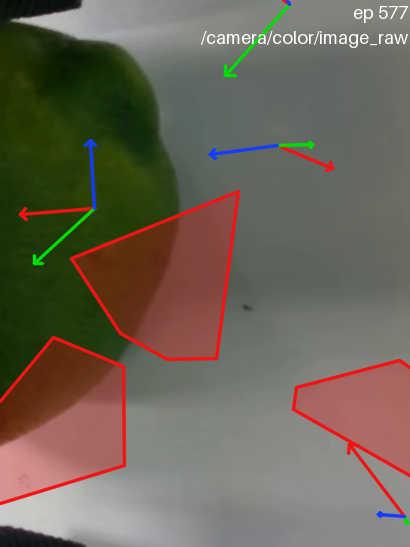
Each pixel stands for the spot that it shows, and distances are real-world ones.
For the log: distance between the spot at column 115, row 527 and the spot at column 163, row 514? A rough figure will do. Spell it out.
eleven millimetres
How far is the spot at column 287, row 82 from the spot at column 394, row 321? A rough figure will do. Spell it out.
forty-eight millimetres
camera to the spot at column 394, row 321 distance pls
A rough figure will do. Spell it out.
one hundred eleven millimetres
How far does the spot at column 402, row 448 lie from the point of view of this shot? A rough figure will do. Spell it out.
one hundred eleven millimetres
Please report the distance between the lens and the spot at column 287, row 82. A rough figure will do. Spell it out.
one hundred seventeen millimetres
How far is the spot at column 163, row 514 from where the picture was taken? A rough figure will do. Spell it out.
one hundred twenty-four millimetres
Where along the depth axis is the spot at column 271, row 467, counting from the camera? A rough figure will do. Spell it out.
one hundred seventeen millimetres
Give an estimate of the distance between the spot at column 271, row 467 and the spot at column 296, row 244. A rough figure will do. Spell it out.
forty-two millimetres
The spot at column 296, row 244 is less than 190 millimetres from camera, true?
yes
